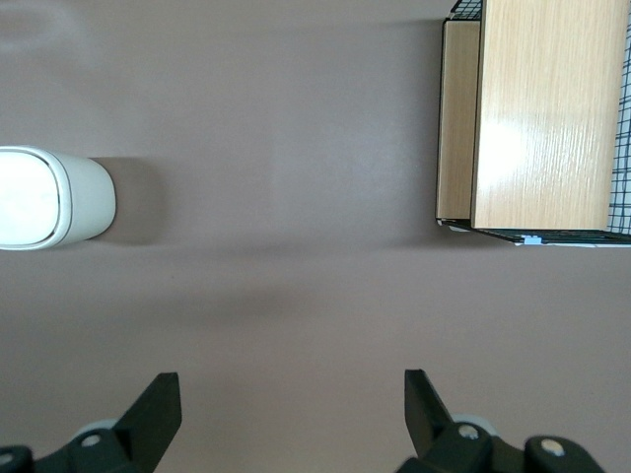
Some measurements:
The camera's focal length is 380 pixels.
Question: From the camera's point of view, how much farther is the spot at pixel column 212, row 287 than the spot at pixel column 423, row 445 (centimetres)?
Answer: 49.7 centimeters.

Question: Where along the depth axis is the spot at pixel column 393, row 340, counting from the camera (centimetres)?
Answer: 61.7 centimeters or so.

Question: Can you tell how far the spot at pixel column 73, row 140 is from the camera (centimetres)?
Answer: It's about 58.9 centimeters away.

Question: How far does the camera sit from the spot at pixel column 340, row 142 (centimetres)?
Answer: Close to 58.4 centimeters.

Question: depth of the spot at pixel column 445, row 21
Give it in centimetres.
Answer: Somewhere near 55.2 centimeters.

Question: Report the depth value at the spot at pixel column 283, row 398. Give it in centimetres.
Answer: 63.0 centimeters, roughly.

